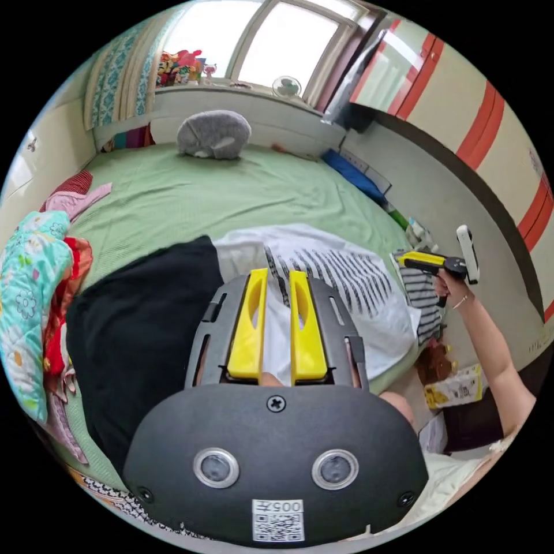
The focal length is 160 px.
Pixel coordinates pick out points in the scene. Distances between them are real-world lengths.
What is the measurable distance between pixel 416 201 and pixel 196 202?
1.71 m

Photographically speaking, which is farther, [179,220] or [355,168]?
[355,168]

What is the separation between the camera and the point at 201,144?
0.72 metres

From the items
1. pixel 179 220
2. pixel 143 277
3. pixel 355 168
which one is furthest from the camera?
pixel 355 168

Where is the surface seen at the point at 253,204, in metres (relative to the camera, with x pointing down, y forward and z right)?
(-0.323, 0.633, -0.111)

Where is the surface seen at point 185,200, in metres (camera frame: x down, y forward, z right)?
(-0.323, 0.537, -0.377)

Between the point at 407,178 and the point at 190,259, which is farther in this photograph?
the point at 407,178

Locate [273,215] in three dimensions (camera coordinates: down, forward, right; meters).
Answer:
(-0.270, 0.633, -0.025)

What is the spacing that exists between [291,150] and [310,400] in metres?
1.91

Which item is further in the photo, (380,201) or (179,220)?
(380,201)

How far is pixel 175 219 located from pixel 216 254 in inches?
13.13

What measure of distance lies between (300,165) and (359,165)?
2.647 ft

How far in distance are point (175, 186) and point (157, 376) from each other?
75.7 cm

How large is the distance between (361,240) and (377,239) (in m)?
0.17

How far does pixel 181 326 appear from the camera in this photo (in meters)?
0.21

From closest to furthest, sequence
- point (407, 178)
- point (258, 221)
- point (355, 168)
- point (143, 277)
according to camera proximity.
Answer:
point (143, 277)
point (258, 221)
point (407, 178)
point (355, 168)

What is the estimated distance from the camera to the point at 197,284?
10.01 inches

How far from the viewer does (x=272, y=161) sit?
1039 mm

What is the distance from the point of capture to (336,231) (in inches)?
27.82

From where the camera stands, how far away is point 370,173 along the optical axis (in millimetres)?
1333

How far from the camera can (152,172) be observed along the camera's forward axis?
0.59 metres

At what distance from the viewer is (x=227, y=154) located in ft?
2.77

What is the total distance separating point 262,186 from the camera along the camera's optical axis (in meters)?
0.76
